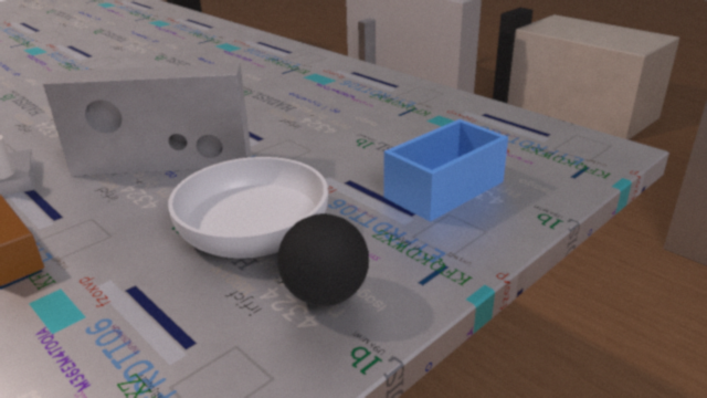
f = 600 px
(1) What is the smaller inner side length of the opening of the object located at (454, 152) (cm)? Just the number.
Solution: 5.0
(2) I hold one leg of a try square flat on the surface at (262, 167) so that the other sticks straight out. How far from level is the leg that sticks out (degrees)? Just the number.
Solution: 8
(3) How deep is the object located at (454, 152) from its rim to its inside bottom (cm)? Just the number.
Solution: 4.3
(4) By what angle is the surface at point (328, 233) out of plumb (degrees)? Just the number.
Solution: 67
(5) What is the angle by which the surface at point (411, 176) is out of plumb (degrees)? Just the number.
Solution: 0
